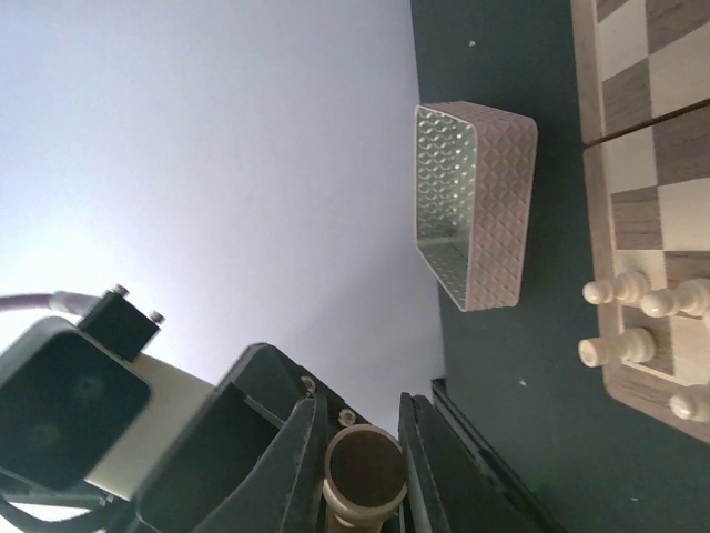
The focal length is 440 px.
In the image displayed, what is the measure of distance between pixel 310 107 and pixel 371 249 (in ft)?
0.801

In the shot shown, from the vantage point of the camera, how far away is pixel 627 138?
0.211 metres

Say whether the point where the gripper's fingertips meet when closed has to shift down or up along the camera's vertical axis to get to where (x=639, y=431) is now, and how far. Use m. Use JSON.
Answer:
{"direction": "down", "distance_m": 0.066}

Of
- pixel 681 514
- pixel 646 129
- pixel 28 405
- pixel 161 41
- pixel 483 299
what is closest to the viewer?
pixel 28 405

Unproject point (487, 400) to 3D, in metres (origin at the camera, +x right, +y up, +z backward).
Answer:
(0.159, -0.154, -0.503)

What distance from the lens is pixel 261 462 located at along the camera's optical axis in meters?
0.064

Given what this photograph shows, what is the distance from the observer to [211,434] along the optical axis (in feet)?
0.488

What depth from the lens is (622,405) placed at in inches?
10.78

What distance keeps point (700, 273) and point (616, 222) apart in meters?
0.053

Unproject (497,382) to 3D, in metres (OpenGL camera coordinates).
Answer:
(0.160, -0.125, -0.471)

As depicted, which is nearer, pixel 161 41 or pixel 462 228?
pixel 462 228

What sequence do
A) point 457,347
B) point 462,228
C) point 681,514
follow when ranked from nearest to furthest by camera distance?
point 681,514
point 462,228
point 457,347

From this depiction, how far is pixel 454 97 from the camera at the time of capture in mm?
494

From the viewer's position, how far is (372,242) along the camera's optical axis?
27.92 inches

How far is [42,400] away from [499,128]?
0.322 meters

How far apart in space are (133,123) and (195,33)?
16.6cm

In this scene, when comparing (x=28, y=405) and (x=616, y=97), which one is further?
(x=616, y=97)

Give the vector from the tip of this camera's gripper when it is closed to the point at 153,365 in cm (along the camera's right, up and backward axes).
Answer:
(-7.5, -0.3, -6.3)

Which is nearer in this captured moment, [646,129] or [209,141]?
[646,129]

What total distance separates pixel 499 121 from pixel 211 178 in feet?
1.561

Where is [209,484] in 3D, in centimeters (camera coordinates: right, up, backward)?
(-4.8, -7.3, -14.5)

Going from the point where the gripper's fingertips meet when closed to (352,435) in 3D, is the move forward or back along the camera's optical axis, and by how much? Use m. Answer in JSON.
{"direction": "back", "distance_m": 0.020}

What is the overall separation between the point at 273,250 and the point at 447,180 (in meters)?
0.308

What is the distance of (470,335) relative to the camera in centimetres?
53.7

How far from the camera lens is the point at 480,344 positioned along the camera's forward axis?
0.506 meters

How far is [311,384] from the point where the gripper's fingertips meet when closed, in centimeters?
6.8

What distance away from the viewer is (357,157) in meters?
0.695
